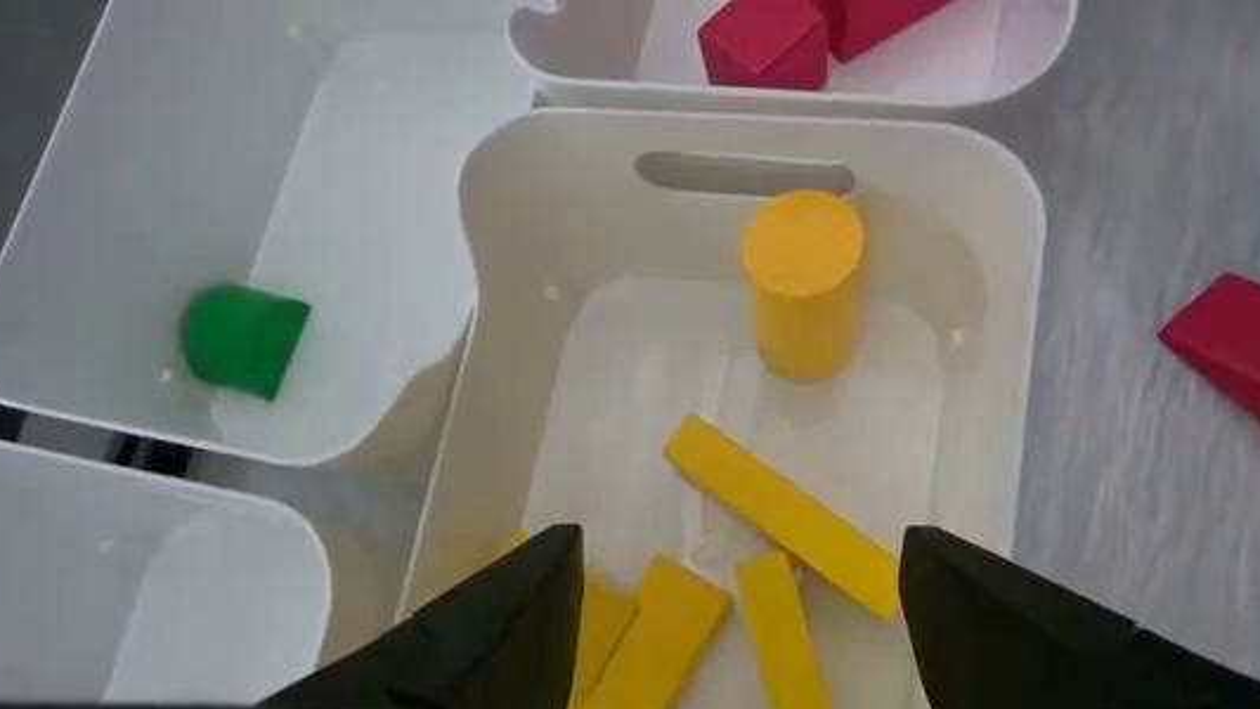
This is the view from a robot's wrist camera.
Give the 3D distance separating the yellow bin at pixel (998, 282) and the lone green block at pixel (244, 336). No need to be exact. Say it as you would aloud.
twenty-four centimetres
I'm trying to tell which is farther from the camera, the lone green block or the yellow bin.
the lone green block
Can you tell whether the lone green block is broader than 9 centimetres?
no
